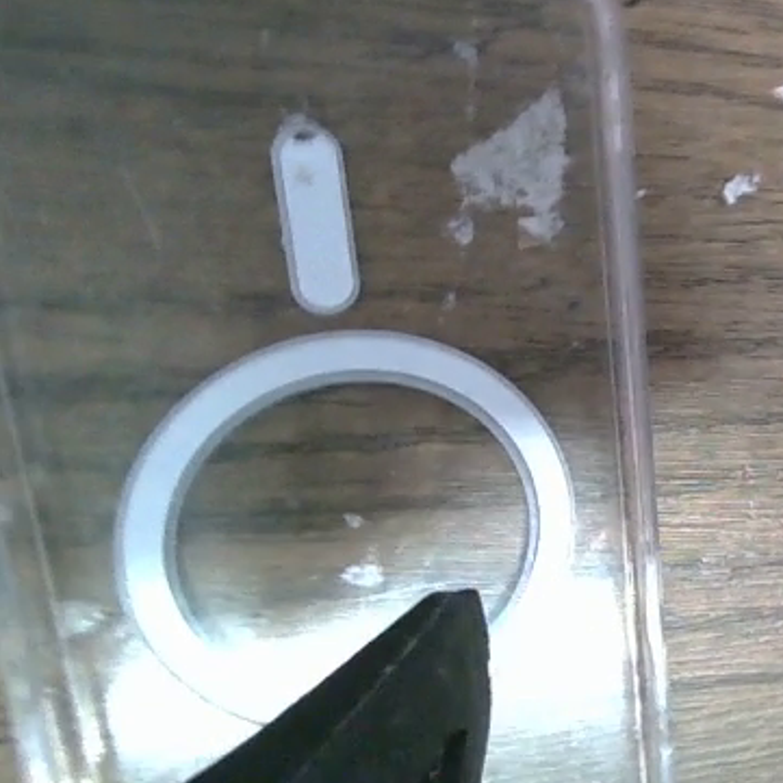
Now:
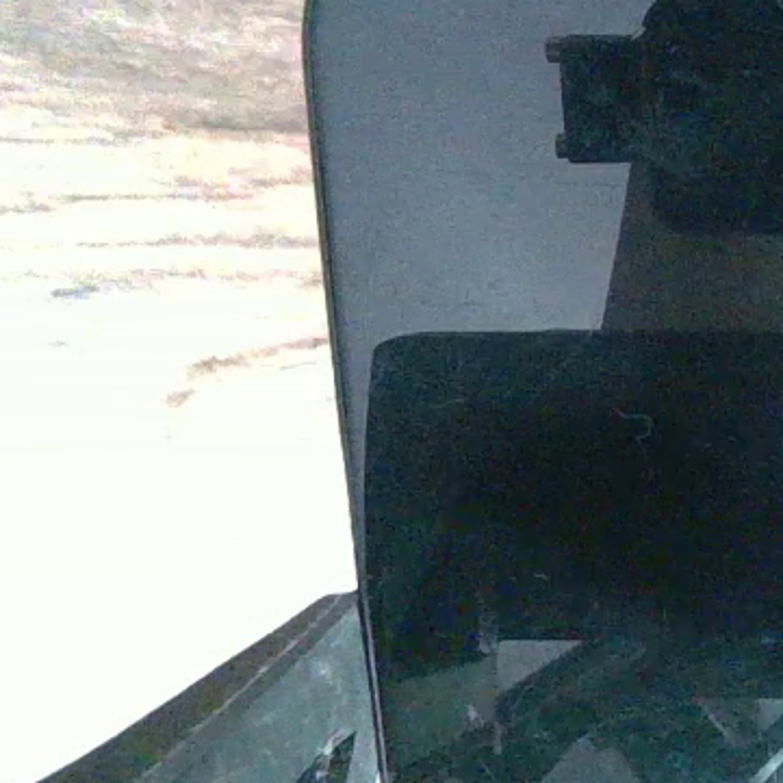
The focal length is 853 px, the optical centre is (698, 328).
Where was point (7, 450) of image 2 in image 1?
out of view
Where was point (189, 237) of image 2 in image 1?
out of view
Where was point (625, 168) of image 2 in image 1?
out of view
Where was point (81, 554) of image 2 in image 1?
out of view
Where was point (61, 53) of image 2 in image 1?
out of view
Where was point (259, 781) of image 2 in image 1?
on the gripper
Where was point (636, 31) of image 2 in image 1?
out of view
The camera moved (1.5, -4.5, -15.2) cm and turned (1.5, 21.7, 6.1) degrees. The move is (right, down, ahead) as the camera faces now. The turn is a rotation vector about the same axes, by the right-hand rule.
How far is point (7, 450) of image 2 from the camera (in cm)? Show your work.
Same point in image 1: out of view, so can't triangulate
Depth: about 18.2 cm
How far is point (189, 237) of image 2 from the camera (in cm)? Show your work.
Same point in image 1: out of view, so can't triangulate
Depth: about 20.0 cm
